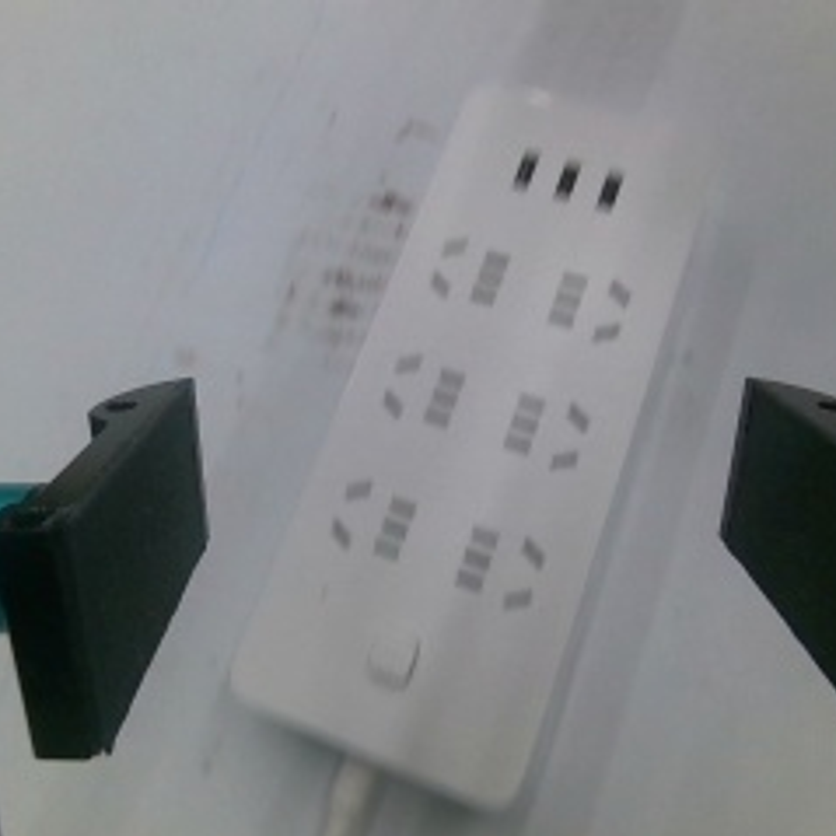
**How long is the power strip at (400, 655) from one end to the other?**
About 8.3 in

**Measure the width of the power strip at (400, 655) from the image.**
About 3.3 in

